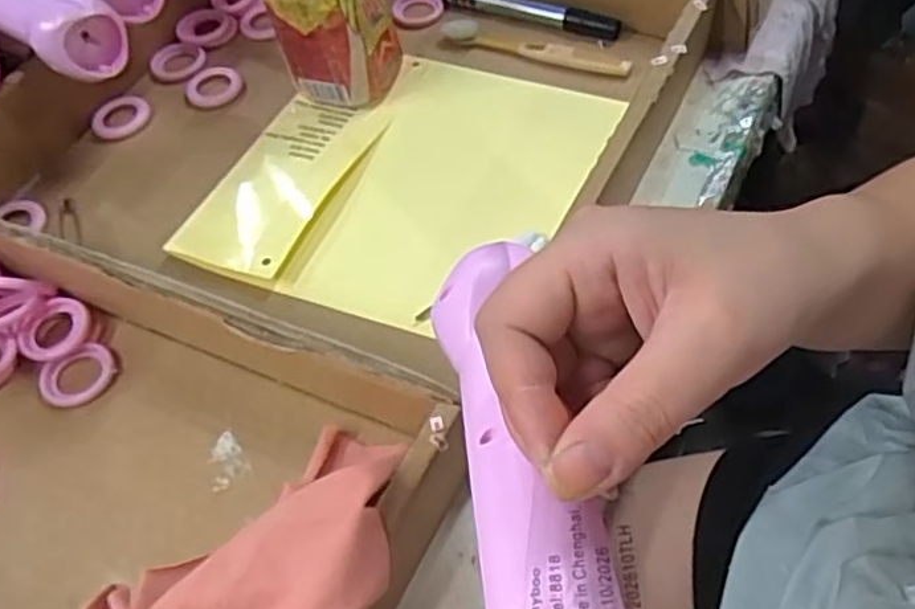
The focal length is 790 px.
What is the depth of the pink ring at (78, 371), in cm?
42.3
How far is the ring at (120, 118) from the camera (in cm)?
53.3
